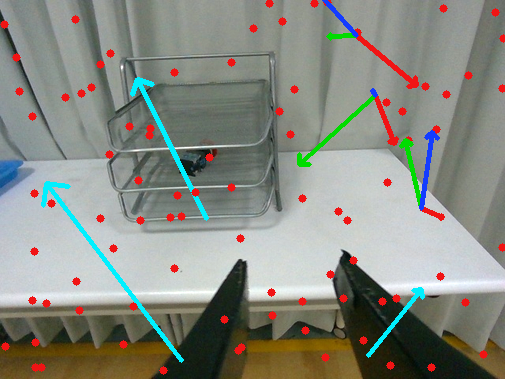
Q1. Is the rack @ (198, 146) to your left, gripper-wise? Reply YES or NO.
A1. YES.

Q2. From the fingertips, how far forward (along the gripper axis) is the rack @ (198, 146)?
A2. It's 37.5 cm.

